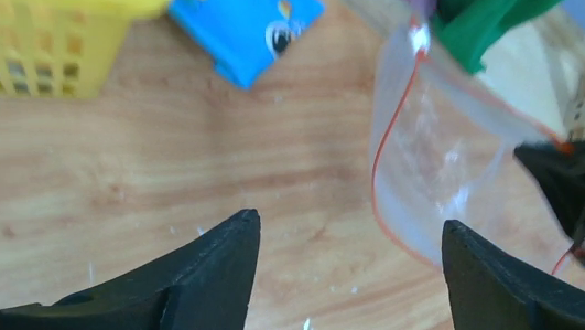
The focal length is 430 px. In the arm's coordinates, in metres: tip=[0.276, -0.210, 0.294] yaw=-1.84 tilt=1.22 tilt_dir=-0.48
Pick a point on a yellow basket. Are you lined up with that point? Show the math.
Yellow basket: pixel (66, 2)
Where the gripper would land if lowered vertically: (198, 269)
Gap right in the picture: about -0.104 m
Gap up in the picture: about 0.093 m
Picture right, in the arm's axes = (cos(yaw), sin(yaw)) = (cos(-1.84), sin(-1.84)) = (-0.266, -0.964)
Picture up, in the arm's axes = (-sin(yaw), cos(yaw)) = (0.964, -0.266)
Move = gap right * picture right + gap up * picture up = -0.104 * (-0.266, -0.964) + 0.093 * (0.964, -0.266) = (0.117, 0.076) m
New position = tip + move = (0.276, -0.210) + (0.117, 0.076) = (0.393, -0.134) m
Distance to move = sqrt(0.117^2 + 0.076^2) = 0.140 m
Lined up (within 0.02 m)? 0.140 >= 0.02, so no
